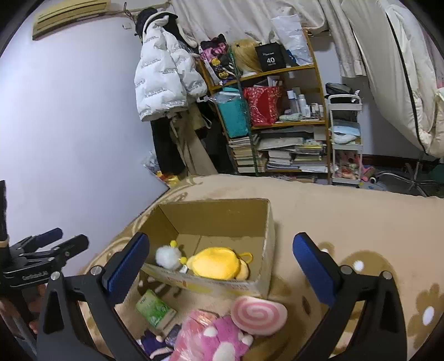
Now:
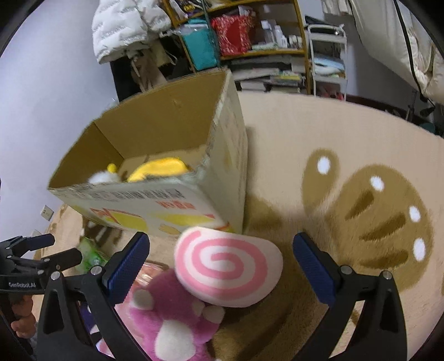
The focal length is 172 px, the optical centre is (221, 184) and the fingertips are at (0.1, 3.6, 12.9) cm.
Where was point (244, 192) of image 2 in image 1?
[270, 273]
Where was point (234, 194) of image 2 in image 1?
[266, 278]
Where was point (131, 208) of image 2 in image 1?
[201, 283]
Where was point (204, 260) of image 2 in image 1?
[248, 312]
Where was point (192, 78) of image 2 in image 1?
[244, 199]
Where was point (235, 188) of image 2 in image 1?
[266, 274]
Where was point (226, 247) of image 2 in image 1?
[259, 306]
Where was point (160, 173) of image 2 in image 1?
[219, 261]
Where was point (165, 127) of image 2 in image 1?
[219, 222]
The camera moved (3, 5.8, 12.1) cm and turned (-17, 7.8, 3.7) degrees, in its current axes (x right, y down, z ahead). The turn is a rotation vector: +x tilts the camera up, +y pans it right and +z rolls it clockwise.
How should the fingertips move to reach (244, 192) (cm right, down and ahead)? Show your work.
Same point in image 1: (270, 273)
Lens distortion: too large to triangulate
Estimated depth ≈ 18.4 cm
Right of the camera = (x - centre x) × depth / focal length = (244 - 221) × 18.4 / 172 = 2.5 cm
Down from the camera = (y - centre y) × depth / focal length = (192 - 184) × 18.4 / 172 = 0.9 cm
Offset = (right, down, depth) - fingertips = (2.5, 0.9, 18.4) - (0.1, 3.6, 12.9) = (2.4, -2.7, 5.5) cm
Between the fingers? no
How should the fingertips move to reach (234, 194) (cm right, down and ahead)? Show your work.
Same point in image 1: (266, 278)
Lens distortion: too large to triangulate
Estimated depth ≈ 13.2 cm
Right of the camera = (x - centre x) × depth / focal length = (234 - 221) × 13.2 / 172 = 1.0 cm
Down from the camera = (y - centre y) × depth / focal length = (194 - 184) × 13.2 / 172 = 0.8 cm
Offset = (right, down, depth) - fingertips = (1.0, 0.8, 13.2) - (0.1, 3.6, 12.9) = (0.9, -2.8, 0.3) cm
Between the fingers? no
